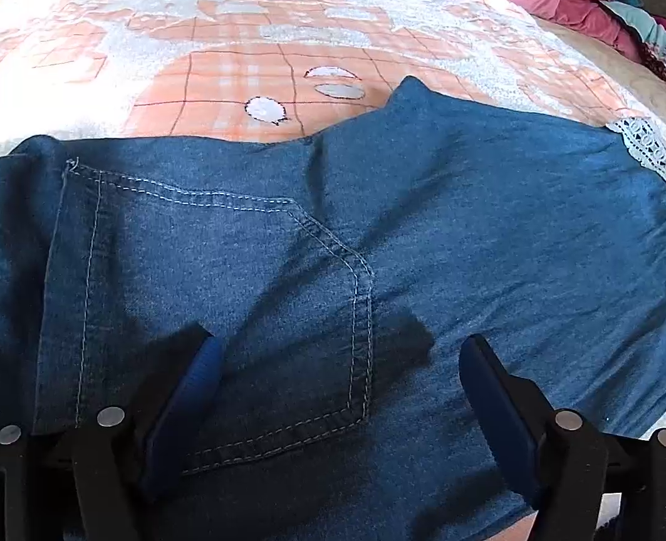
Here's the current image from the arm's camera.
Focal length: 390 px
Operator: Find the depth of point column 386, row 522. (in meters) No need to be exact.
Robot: 0.09 meters
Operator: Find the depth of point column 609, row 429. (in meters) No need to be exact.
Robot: 0.12 meters
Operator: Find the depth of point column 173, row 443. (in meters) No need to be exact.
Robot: 0.08 meters
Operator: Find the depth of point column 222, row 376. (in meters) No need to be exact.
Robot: 0.11 meters
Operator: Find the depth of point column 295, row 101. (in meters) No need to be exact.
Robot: 0.23 meters
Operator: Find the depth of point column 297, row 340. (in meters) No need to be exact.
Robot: 0.12 meters
